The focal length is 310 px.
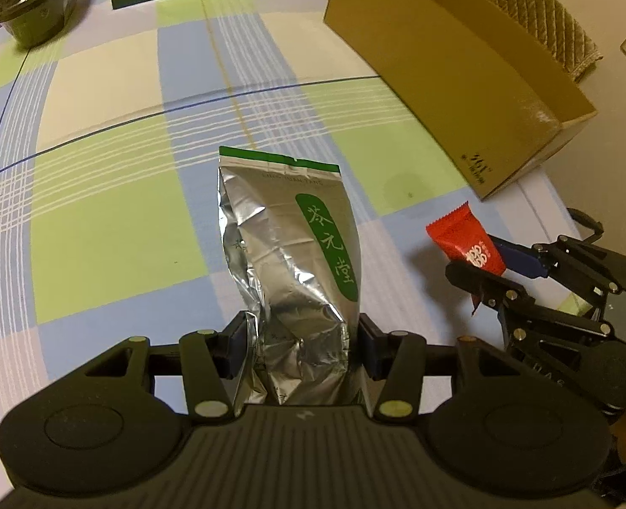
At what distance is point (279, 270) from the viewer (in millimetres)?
129

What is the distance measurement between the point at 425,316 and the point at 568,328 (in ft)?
0.414

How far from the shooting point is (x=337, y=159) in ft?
0.911

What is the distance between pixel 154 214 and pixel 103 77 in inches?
8.07

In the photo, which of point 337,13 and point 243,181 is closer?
point 243,181

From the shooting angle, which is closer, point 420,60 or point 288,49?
point 420,60

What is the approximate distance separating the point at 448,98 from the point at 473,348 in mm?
280

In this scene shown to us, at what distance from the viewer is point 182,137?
0.829ft

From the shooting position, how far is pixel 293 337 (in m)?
0.124

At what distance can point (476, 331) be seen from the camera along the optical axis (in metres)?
0.244

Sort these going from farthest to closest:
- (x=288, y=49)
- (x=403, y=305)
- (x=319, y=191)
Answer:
(x=288, y=49) → (x=403, y=305) → (x=319, y=191)

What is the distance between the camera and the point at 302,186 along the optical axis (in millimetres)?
158

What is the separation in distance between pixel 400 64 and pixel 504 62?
13.6 cm

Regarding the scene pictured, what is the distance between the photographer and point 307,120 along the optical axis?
289 mm

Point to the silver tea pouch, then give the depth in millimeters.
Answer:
(293,270), 129 millimeters

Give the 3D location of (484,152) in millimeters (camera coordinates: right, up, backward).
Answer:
(170, 99, -268)

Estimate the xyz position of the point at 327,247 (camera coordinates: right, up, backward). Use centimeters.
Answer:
(0.7, 0.3, -14.1)

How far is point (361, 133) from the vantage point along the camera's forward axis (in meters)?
0.298
